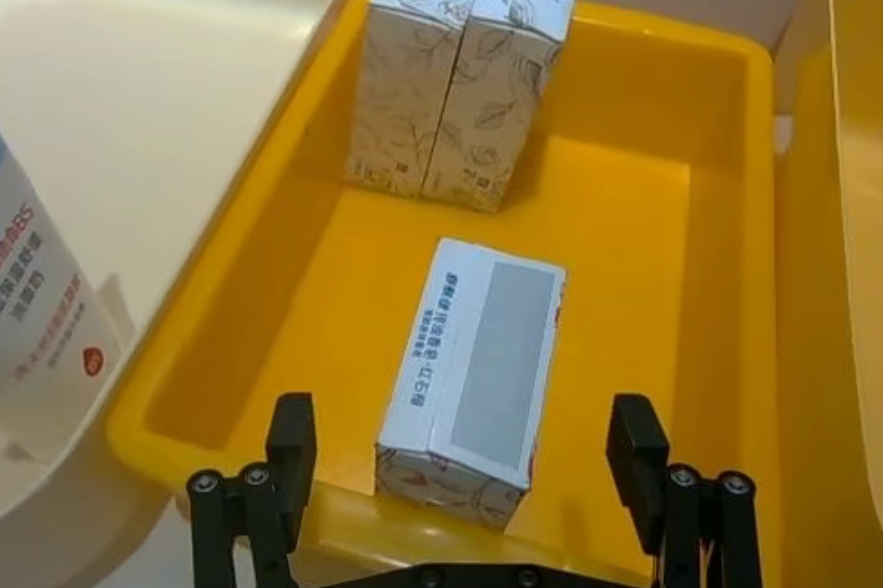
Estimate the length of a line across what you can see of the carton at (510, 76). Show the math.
Actual size ≈ 3.3 cm
Edges: (457, 59), (543, 88)
Size in the image = √((543 - 457)² + (88 - 59)²) = 91 px
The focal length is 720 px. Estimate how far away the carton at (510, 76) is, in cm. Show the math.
Depth = focal length · actual size / size in the image = 720 · 3.3 / 91 = 26.1 cm
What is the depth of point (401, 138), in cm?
29.8
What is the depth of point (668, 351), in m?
0.292
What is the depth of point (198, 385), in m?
0.221
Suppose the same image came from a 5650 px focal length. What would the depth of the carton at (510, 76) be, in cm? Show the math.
Depth = focal length · actual size / size in the image = 5650 · 3.3 / 91 = 204.9 cm
